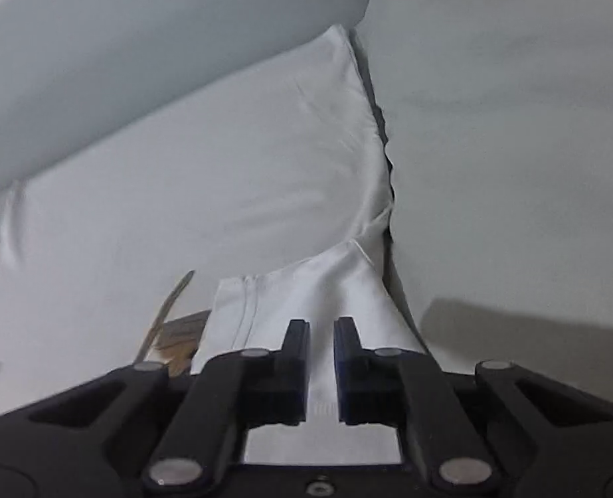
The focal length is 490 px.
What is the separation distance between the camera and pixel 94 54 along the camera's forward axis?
541 mm

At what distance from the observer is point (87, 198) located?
45.9 cm

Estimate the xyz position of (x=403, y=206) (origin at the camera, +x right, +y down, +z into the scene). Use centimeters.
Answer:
(5.2, -2.2, 26.1)

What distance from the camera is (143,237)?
364mm

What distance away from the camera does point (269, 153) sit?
371mm

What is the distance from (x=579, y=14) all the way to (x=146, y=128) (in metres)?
0.44

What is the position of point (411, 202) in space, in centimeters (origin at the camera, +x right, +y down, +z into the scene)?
(5.5, -2.4, 25.5)

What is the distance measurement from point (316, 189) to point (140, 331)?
14.4cm

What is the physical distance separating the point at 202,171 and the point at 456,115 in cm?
21.8

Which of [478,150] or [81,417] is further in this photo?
[478,150]

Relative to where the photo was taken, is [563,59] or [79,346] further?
[79,346]

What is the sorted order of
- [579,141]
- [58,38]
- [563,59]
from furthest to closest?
1. [58,38]
2. [563,59]
3. [579,141]

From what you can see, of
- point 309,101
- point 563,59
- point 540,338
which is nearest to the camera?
point 540,338

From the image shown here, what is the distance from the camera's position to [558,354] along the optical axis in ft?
0.47

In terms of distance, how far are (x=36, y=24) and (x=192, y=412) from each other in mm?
661

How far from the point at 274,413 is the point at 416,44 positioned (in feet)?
0.99

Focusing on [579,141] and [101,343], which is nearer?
[579,141]

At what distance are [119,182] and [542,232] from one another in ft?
1.29

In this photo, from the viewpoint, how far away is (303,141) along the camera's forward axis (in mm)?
366

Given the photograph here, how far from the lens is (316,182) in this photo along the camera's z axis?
32.6 cm

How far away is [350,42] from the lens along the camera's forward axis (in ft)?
1.49

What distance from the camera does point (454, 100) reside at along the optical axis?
25.8cm

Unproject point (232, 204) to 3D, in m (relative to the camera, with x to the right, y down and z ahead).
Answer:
(-0.052, -0.031, 0.343)
